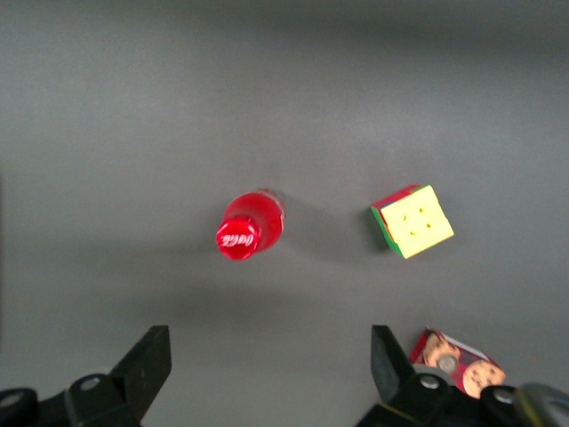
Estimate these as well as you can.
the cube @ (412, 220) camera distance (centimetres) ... 34.2
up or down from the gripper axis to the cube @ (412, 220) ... up
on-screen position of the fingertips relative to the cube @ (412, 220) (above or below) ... below
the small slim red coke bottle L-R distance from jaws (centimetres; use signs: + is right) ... -1.4
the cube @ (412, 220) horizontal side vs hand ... right
